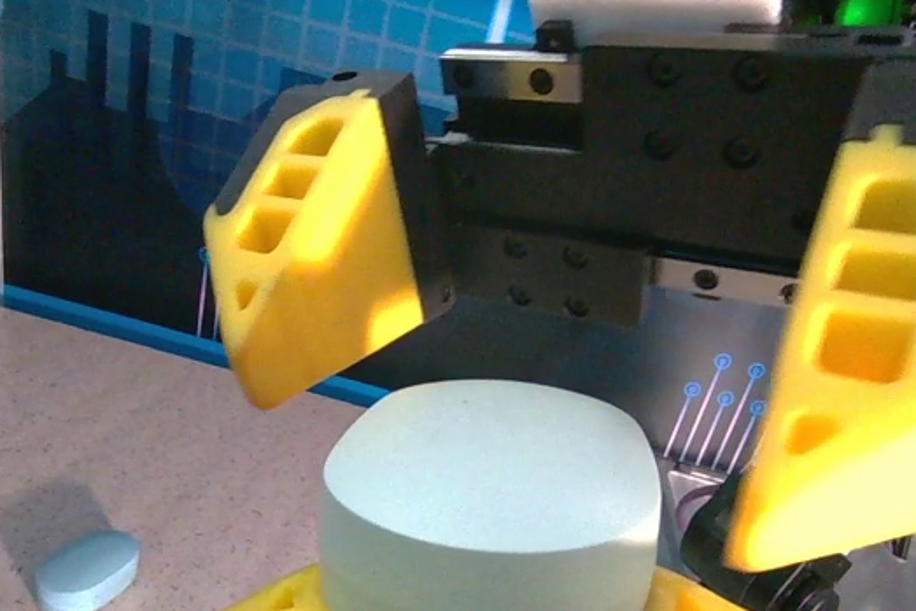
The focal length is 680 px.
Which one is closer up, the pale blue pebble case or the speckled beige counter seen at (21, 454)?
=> The pale blue pebble case
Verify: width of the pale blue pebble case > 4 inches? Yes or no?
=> No
